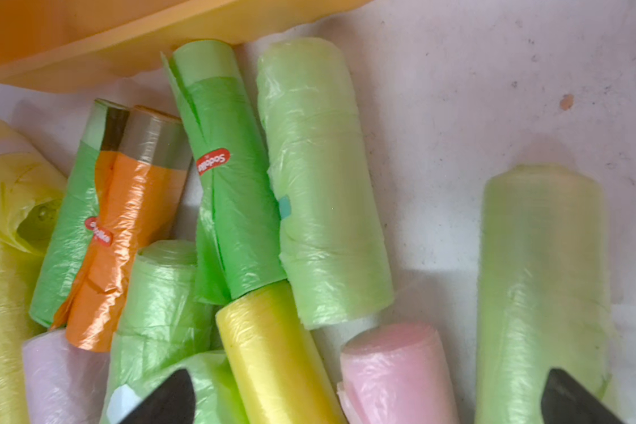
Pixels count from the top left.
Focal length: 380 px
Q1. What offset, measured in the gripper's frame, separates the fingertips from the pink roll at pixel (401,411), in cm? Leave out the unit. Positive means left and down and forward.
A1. (-1.4, 7.2, 4.3)

